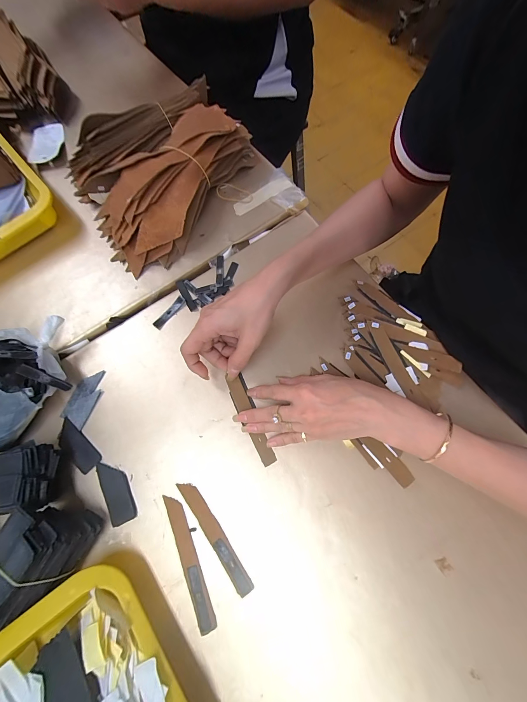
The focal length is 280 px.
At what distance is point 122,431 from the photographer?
32.8cm

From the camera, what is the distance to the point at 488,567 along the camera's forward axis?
282 mm

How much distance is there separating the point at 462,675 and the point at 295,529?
0.185 m

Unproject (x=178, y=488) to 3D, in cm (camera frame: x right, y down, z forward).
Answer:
(-9.3, 15.0, 30.7)

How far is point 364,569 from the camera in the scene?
28.2 centimetres

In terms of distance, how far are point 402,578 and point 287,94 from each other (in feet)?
2.786

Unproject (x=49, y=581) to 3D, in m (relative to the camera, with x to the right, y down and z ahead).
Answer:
(-0.189, 0.204, 0.249)

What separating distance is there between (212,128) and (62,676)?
58.6cm

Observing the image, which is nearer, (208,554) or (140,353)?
(208,554)

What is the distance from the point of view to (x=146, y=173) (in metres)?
0.369

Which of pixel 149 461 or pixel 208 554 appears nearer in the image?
pixel 208 554

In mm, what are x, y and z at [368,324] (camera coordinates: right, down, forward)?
(127, -32, 342)

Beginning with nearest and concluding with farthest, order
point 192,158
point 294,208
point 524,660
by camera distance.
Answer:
point 524,660
point 192,158
point 294,208

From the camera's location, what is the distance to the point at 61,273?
39.3 centimetres

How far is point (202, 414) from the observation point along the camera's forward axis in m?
0.332

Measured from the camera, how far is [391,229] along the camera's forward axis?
0.362 m

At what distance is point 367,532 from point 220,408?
20.3 cm

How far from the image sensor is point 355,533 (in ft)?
0.957

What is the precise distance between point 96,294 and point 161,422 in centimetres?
20.0

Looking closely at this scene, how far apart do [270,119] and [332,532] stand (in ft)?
2.519

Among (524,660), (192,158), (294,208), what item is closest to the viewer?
(524,660)

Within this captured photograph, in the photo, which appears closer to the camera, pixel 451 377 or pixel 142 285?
pixel 451 377

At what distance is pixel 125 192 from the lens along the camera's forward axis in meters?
0.377
